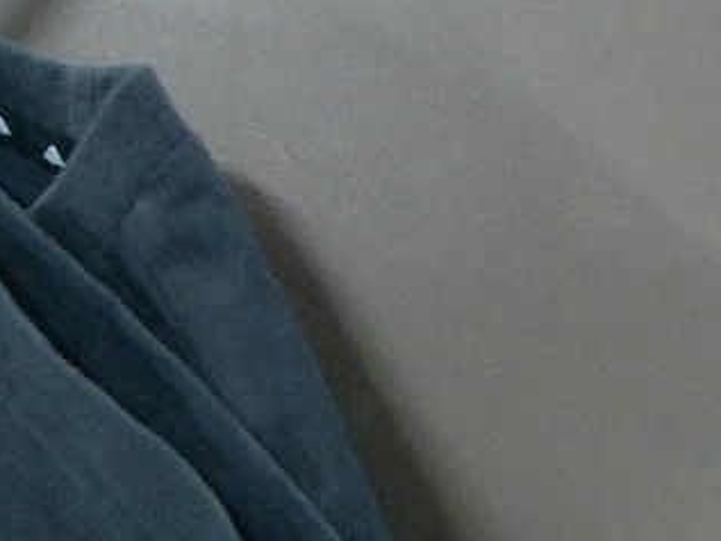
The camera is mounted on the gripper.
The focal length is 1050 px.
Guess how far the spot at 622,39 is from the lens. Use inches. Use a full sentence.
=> The camera is separated from the spot at 622,39 by 8.2 in.
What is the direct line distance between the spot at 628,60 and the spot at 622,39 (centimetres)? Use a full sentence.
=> The distance of the spot at 628,60 from the spot at 622,39 is about 0.4 cm.
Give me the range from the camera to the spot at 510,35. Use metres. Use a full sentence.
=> The spot at 510,35 sits 0.210 m from the camera.
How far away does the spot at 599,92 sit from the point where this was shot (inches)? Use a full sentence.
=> In camera coordinates, the spot at 599,92 has a depth of 8.2 in.
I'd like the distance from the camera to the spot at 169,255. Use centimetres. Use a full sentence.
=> The spot at 169,255 sits 20.3 cm from the camera.
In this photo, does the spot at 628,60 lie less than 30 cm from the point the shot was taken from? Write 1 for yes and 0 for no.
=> 1
